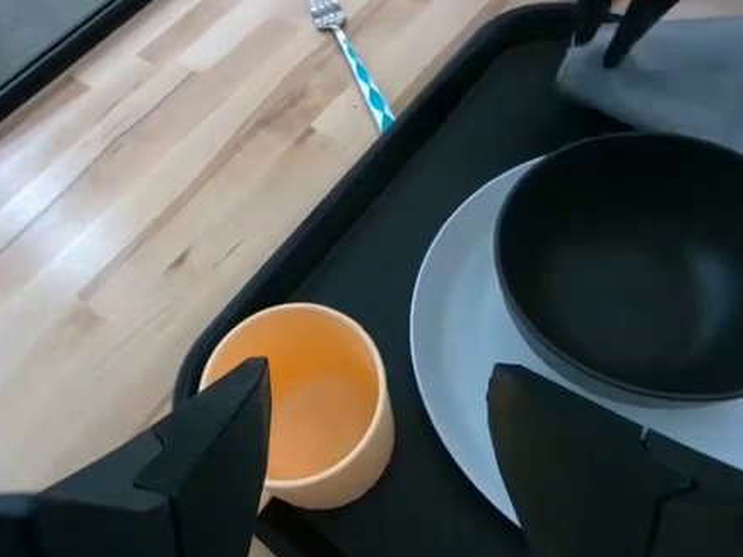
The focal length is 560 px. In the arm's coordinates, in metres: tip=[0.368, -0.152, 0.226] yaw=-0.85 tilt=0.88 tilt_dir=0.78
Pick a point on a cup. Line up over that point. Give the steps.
Cup: pixel (299, 400)
Where the gripper would land: (382, 527)
Error right in the image ≈ -0.047 m
Error up in the image ≈ 0.072 m
Image right, in the arm's axes = (cos(yaw), sin(yaw)) = (cos(-0.85), sin(-0.85)) = (0.660, -0.751)
Image up, in the arm's axes = (-sin(yaw), cos(yaw)) = (0.751, 0.660)
Move = error right · image right + error up · image up = -0.047 · (0.660, -0.751) + 0.072 · (0.751, 0.660) = (0.023, 0.083) m
New position = tip + move = (0.368, -0.152) + (0.023, 0.083) = (0.391, -0.069) m
Distance to move = √(0.023² + 0.083²) = 0.086 m
Lined up to begin with (within 0.02 m)? 0.086 ≥ 0.02, so no
